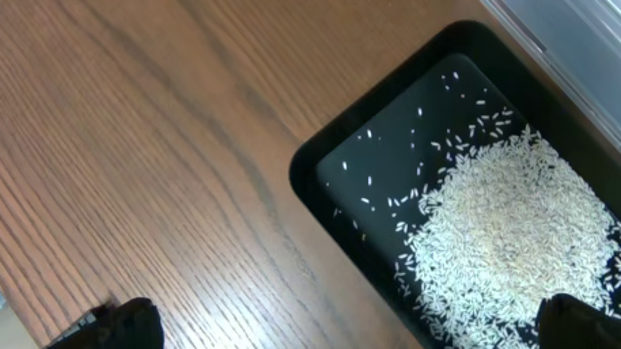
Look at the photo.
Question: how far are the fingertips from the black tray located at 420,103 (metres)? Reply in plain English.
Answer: The distance separating the black tray located at 420,103 from the fingertips is 0.28 m.

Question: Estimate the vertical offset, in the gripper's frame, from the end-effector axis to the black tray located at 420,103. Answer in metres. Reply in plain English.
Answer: For the arm to point straight at the black tray located at 420,103, its up/down shift in the gripper's frame is 0.04 m down.

